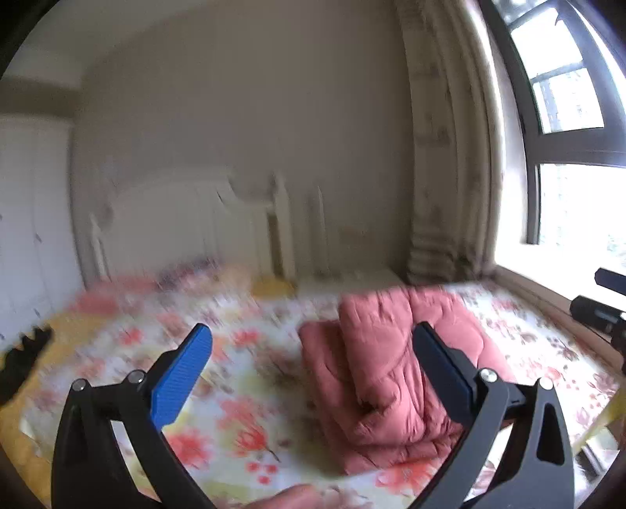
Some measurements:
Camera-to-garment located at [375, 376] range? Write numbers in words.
two hundred forty-three millimetres

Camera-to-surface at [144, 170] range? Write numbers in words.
one thousand one hundred sixty-six millimetres

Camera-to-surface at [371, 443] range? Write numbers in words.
one hundred ninety-three millimetres

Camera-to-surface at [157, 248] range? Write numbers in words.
one thousand two hundred eighty-five millimetres

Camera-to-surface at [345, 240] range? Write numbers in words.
one thousand three hundred thirty-six millimetres

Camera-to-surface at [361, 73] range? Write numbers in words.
one thousand seventy-one millimetres

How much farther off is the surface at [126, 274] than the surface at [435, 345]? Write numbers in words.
one thousand two hundred thirty millimetres

